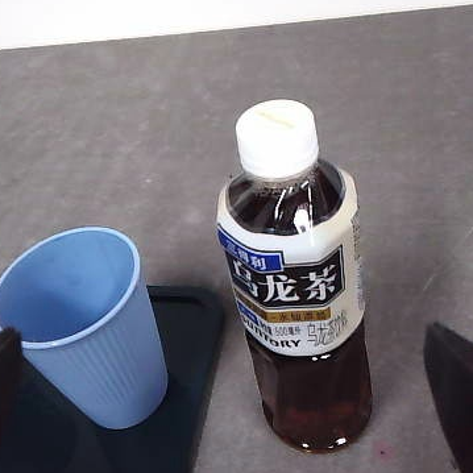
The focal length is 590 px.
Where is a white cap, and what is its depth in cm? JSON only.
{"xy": [274, 132], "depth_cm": 21.7}
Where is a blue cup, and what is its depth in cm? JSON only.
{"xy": [73, 295], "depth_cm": 36.5}
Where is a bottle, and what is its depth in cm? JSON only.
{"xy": [289, 211], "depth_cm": 22.5}
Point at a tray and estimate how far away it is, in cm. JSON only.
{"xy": [58, 464], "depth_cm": 35.2}
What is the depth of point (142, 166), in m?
0.559
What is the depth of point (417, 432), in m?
0.331
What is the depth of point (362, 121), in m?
0.544
